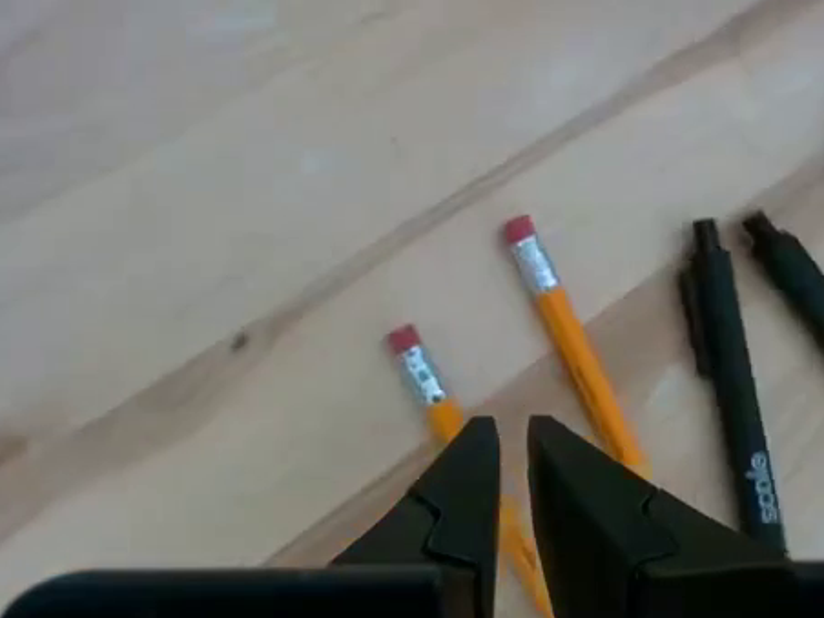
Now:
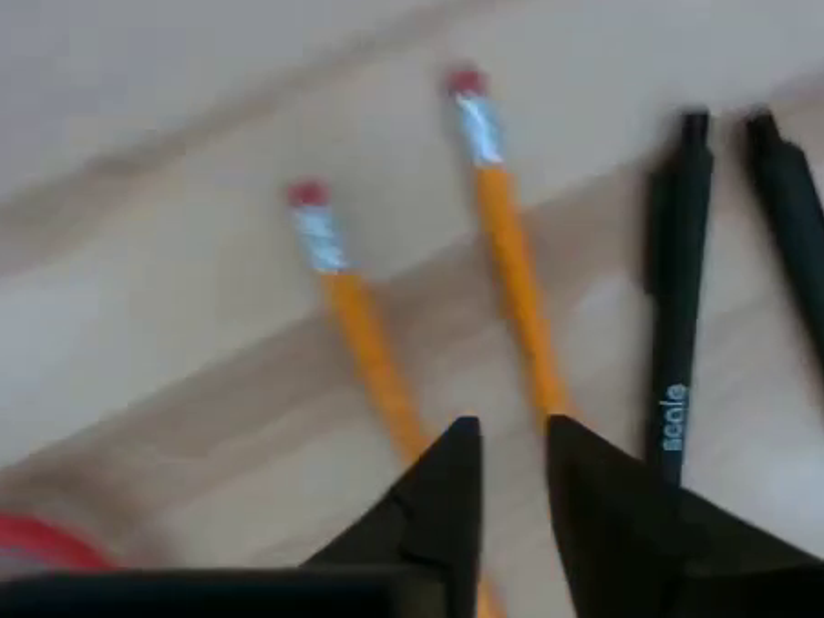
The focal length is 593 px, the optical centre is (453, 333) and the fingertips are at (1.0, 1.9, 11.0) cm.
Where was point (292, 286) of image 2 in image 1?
[402, 423]
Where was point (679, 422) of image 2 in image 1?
[768, 490]
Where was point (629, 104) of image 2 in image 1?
[648, 224]
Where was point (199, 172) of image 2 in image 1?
[315, 334]
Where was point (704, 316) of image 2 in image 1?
[759, 387]
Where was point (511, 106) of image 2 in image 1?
[557, 240]
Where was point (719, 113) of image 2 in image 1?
[721, 222]
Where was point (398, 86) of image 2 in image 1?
[464, 241]
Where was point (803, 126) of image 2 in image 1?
[791, 221]
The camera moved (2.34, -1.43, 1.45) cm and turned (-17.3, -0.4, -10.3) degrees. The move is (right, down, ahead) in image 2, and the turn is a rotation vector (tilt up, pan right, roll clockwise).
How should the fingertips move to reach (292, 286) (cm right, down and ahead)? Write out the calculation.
In image 1: (402, 423)
Lens distortion: small
Without the rotation = (402, 423) rotated by (17.3, 0.4, 10.3) degrees = (407, 233)
Disparity in x = 407 - 292 = 115 px
Pixels from centre = 407 - 453 = -46 px
Depth = (focal length * move right - pixels from centre * move ahead) / disparity = (593 * 2.34 - (-46) * 1.45) / 115 = (1387.62 - (-66.7)) / 115 = 1454.32 / 115 = 12.6 cm
Right of the camera = (x - centre x) * depth / focal length = (292 - 453) * 12.6 / 593 = -3.4 cm
Down from the camera = (y - centre y) * depth / focal length = (286 - 333) * 12.6 / 593 = -1.0 cm
Offset = (right, down, depth) - fingertips = (-3.4, -1.0, 12.6) - (1.0, 1.9, 11.0) = (-4.4, -2.9, 1.6) cm
Between the fingers? no
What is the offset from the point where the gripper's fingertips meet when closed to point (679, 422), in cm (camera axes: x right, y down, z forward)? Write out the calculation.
In image 1: (768, 490)
Lens distortion: small
Without the rotation = (768, 490) rotated by (17.3, 0.4, 10.3) degrees = (743, 360)
Disparity in x = 743 - 679 = 64 px
Pixels from centre = 743 - 453 = 290 px
Depth = (focal length * move right - pixels from centre * move ahead) / disparity = (593 * 2.34 - 290 * 1.45) / 64 = (1387.62 - 420.5) / 64 = 967.12 / 64 = 15.1 cm
Right of the camera = (x - centre x) * depth / focal length = (679 - 453) * 15.1 / 593 = 5.8 cm
Down from the camera = (y - centre y) * depth / focal length = (422 - 333) * 15.1 / 593 = 2.3 cm
Offset = (right, down, depth) - fingertips = (5.8, 2.3, 15.1) - (1.0, 1.9, 11.0) = (4.8, 0.4, 4.1) cm
Between the fingers? no
